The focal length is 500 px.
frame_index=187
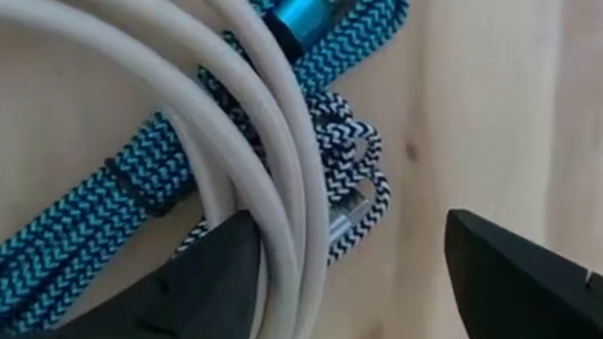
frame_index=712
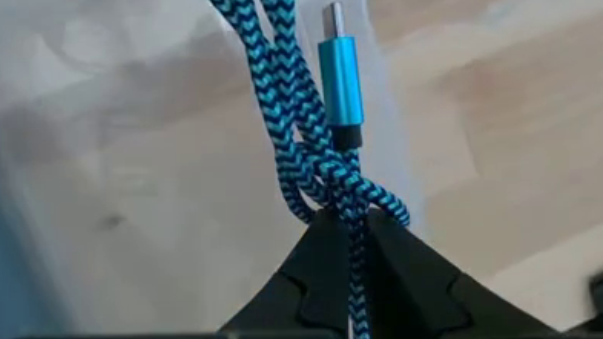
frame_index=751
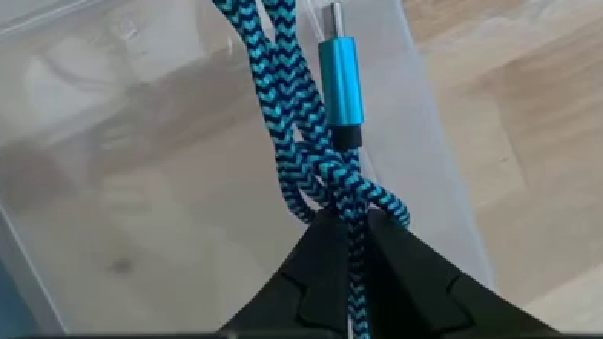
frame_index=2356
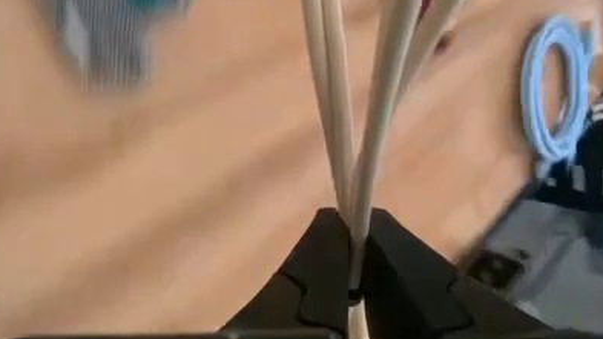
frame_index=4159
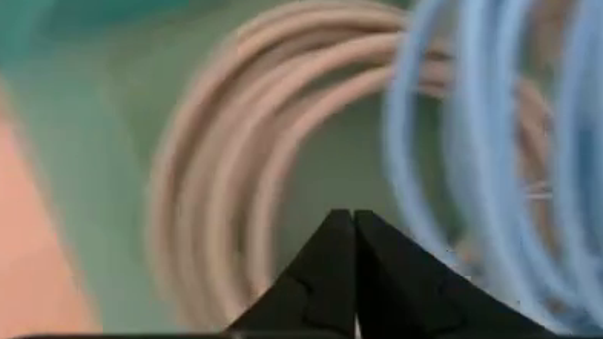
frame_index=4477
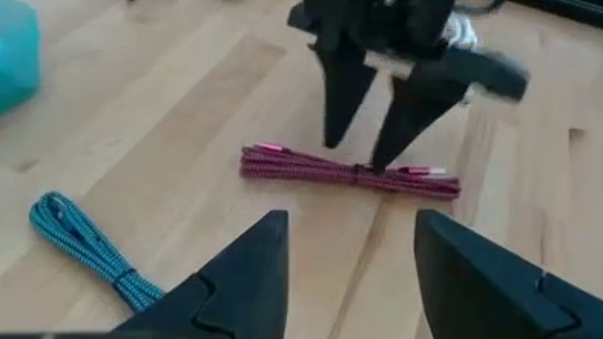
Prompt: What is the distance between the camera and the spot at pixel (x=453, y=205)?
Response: 38.1 centimeters

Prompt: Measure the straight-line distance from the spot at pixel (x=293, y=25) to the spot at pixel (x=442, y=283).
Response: 31.9 centimeters

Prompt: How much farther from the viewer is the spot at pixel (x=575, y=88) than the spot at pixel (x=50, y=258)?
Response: 22.2 centimeters

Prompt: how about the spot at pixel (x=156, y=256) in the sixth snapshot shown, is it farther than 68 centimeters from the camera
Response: no

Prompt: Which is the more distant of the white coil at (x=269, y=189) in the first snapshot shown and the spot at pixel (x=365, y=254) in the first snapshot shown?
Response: the spot at pixel (x=365, y=254) in the first snapshot shown

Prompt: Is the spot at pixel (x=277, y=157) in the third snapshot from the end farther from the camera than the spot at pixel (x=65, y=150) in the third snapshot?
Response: yes

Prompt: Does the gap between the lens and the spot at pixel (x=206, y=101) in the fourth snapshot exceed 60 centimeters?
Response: no

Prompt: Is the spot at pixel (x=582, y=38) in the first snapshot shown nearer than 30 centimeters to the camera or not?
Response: yes

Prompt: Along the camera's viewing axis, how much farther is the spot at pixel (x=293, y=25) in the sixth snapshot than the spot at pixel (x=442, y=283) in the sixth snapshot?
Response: 28.9 centimeters

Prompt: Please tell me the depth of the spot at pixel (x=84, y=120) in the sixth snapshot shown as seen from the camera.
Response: 39.2 centimeters

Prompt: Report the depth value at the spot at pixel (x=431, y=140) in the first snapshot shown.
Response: 13.8 centimeters

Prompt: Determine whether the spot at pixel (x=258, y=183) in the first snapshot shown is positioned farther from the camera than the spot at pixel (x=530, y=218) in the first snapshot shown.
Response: no

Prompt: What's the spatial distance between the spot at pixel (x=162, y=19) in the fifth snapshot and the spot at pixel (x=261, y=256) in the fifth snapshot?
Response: 9.1 centimeters

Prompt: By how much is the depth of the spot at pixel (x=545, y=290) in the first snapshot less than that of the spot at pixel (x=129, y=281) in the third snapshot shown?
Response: 10.1 centimeters

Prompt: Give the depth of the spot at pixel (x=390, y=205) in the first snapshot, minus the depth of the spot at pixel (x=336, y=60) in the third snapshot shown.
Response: 3.4 centimeters

